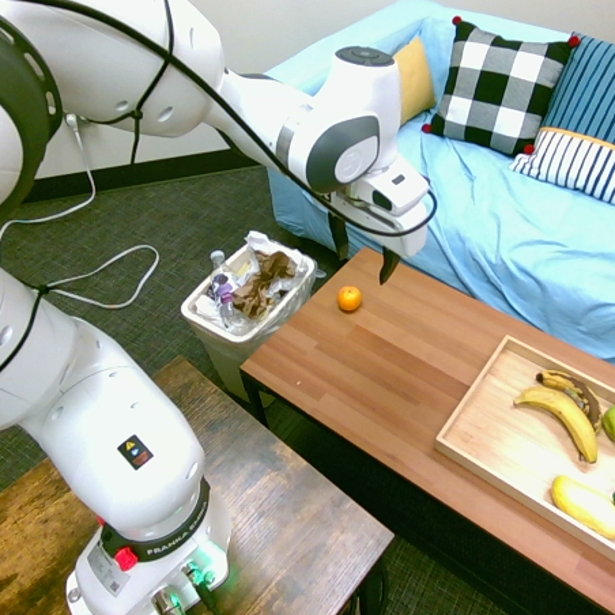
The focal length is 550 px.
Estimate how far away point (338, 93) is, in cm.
60.4
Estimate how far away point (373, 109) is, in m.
0.619
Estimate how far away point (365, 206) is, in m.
0.770
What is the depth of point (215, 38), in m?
0.398
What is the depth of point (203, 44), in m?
0.385
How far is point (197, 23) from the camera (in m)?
0.387
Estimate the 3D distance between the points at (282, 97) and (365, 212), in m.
0.209
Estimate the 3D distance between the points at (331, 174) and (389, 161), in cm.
12.8
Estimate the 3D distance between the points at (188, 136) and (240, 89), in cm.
5.6
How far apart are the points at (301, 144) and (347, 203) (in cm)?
20.4
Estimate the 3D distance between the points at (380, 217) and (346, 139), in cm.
18.8
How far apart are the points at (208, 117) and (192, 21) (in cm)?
6.6
